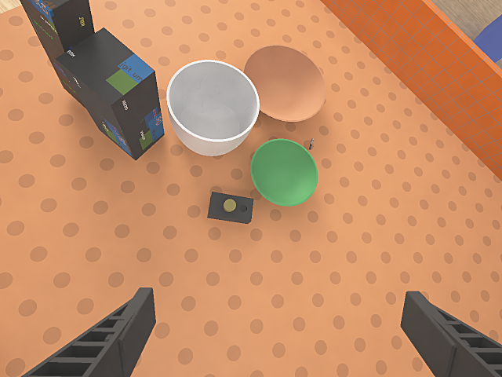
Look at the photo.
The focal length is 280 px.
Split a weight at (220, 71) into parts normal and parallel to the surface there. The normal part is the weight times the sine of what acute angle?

approximately 2 degrees

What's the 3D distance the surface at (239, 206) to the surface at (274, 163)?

approximately 11.5 cm

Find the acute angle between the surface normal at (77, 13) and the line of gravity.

approximately 77 degrees

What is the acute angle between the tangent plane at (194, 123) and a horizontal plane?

approximately 0 degrees

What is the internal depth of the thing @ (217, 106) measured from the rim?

approximately 8.6 cm

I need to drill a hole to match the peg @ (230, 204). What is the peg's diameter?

approximately 1.9 cm

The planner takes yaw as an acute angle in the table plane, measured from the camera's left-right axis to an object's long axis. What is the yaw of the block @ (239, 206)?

approximately 7 degrees

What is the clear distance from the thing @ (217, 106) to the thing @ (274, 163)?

approximately 2.8 cm

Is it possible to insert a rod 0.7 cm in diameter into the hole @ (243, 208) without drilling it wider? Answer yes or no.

yes

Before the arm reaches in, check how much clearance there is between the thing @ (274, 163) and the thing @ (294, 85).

approximately 3.2 cm

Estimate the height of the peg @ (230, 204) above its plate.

approximately 0.9 cm

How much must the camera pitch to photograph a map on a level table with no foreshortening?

approximately 20 degrees

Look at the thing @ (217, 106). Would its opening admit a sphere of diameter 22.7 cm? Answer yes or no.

no

